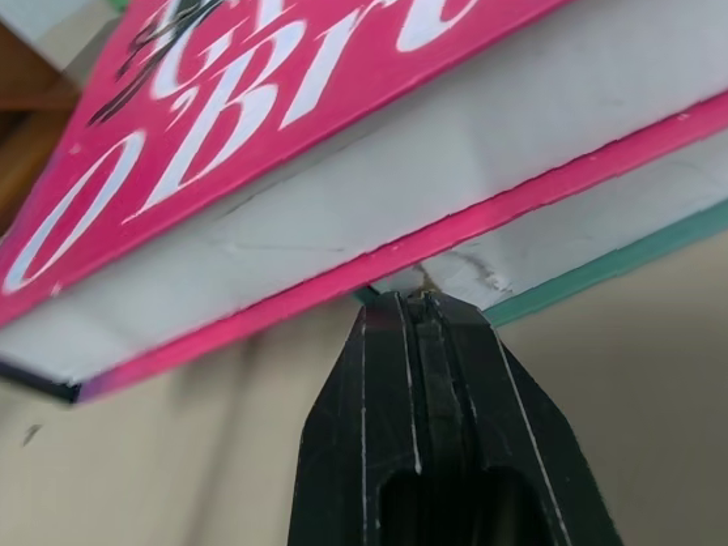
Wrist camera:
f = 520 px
Depth estimate for point (238,508), please. (Unit: cm) Digits only.
12.7
Please report the distance between the lens and point (650,15). (Unit: cm) Digits only.
6.1
Work out how far point (549,54) is from the camera's viewpoint. (Unit: cm) Digits only.
6.4
Distance of point (549,54) relative to point (238,508)? (Unit: cm) Digits only.
11.9
Which one is more distant from the lens: point (246,362) or point (318,171)?
point (246,362)
What depth would a depth sensor at the camera report for point (441,110)? (Unit: cm) Digits only.
7.0
Let me know the depth of point (124,255). (Unit: cm) Digits only.
8.9
